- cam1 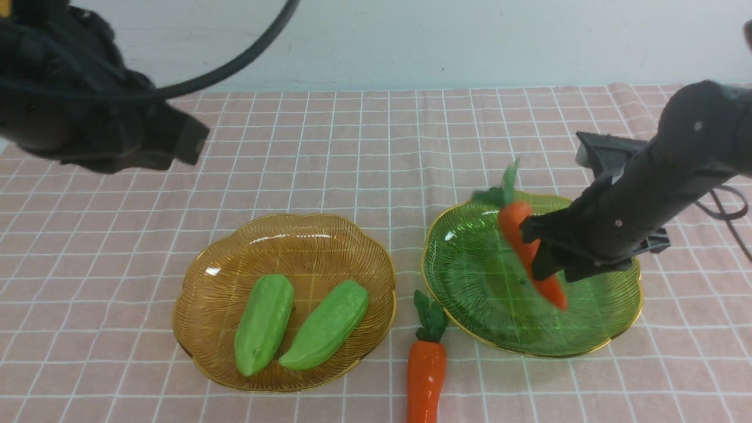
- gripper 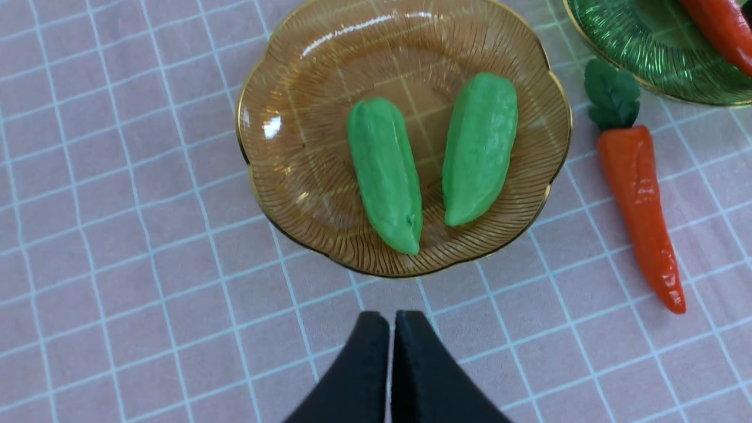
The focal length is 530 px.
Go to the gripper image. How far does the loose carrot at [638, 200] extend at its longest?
Lengthwise, the loose carrot at [638, 200] comes in at around 18.0 centimeters.
